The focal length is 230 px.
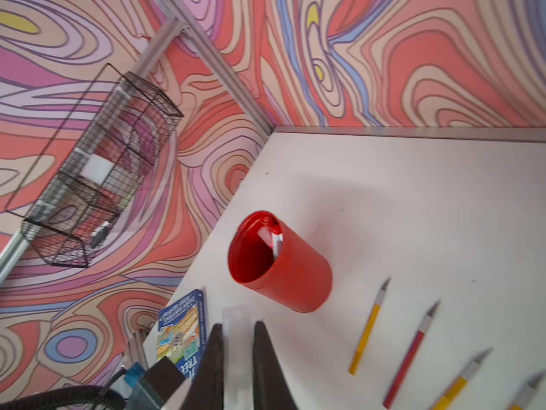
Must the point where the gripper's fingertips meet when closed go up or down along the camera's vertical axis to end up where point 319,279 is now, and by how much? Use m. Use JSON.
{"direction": "down", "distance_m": 0.058}

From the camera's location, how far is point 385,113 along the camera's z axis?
1.646ft

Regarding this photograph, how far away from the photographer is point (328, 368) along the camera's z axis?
349 millimetres

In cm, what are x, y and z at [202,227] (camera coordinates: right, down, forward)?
(-23.0, 6.6, 71.5)

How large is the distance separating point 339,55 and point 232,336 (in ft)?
1.62

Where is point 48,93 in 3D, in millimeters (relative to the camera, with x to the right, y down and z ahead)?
(-461, -214, 408)

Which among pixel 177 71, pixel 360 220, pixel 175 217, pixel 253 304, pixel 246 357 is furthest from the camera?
pixel 175 217

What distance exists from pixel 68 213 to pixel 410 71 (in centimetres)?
71.2

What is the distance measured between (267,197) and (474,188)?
382 mm

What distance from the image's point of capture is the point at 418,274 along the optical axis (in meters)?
0.35

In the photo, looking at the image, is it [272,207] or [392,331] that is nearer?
[392,331]

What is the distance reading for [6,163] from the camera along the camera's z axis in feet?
1.28

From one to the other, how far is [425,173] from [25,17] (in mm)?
762

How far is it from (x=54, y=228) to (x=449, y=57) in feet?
2.52

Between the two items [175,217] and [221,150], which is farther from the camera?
[221,150]

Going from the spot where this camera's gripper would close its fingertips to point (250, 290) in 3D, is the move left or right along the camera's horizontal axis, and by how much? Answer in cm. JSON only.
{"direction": "left", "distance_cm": 3.8}

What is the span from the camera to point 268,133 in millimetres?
767

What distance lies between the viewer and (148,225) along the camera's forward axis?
0.61 meters

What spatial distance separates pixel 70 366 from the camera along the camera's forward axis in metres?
0.55

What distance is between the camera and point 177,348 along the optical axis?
19.19 inches

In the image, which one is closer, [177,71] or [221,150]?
[177,71]

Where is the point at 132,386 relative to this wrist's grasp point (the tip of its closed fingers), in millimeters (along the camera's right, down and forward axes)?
(-91, 76, 63)

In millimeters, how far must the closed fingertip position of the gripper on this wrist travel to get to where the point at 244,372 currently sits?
12

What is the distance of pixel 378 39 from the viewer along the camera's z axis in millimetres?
392

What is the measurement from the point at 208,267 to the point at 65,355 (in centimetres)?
43.8

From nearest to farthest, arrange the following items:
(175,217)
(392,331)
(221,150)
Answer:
1. (392,331)
2. (175,217)
3. (221,150)

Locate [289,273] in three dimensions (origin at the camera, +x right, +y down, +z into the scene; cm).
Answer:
(2.0, 8.6, 31.4)
